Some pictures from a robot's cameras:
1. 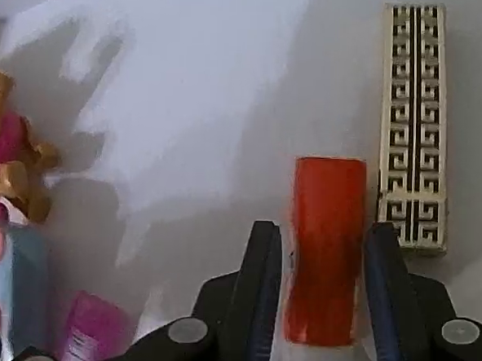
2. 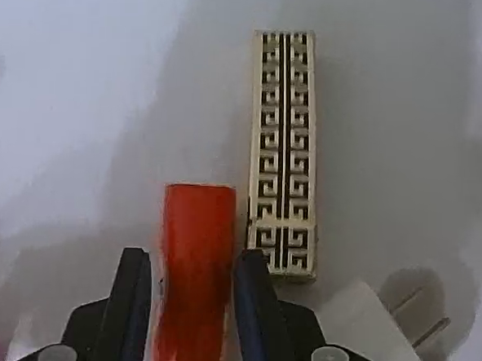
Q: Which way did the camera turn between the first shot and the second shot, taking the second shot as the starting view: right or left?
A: Left
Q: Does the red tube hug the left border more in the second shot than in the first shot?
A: Yes
